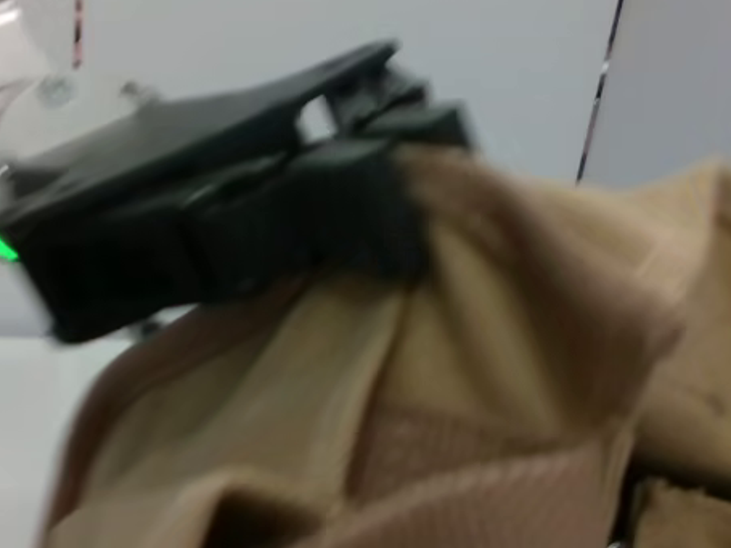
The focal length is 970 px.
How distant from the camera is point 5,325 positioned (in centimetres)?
75.1

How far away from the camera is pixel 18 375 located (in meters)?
0.693

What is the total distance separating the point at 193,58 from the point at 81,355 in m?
0.235

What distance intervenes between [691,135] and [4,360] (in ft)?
1.740

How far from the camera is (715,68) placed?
0.704 metres

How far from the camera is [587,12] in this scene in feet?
2.594

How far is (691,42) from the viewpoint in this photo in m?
0.727

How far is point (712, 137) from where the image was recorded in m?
0.708

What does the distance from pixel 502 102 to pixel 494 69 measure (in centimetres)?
2.8

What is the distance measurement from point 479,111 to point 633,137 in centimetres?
12.6

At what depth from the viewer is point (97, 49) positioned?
70.5 centimetres

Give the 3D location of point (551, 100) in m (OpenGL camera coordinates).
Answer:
(0.155, 0.144, -0.812)

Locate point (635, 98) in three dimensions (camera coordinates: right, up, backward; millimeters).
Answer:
(217, 141, -786)

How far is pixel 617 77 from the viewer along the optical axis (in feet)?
2.639

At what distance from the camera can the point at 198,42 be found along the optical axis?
721 millimetres

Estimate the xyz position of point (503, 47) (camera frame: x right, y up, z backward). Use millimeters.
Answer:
(110, 181, -783)

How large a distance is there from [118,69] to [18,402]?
24.5 centimetres
